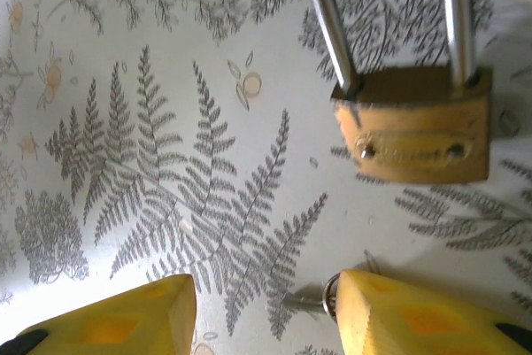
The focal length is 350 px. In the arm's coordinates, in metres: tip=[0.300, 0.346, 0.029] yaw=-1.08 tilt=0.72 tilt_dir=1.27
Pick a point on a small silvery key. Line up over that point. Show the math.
Small silvery key: pixel (331, 297)
Where the gripper would land: (295, 275)
Offset right in the picture ≈ 0.011 m
Offset up in the picture ≈ -0.005 m
Picture right, in the arm's axes = (cos(yaw), sin(yaw)) = (cos(-1.08), sin(-1.08)) = (0.471, -0.882)
Picture up, in the arm's axes = (-sin(yaw), cos(yaw)) = (0.882, 0.471)
Move = offset right × picture right + offset up × picture up = 0.011 × (0.471, -0.882) + (-0.005) × (0.882, 0.471) = (0.001, -0.012) m
Goal = tip + move = (0.300, 0.346) + (0.001, -0.012) = (0.301, 0.334) m
Length of the move = √(0.001² + (-0.012)²) = 0.012 m
Already lined up (within 0.02 m)? 0.012 < 0.02, so yes
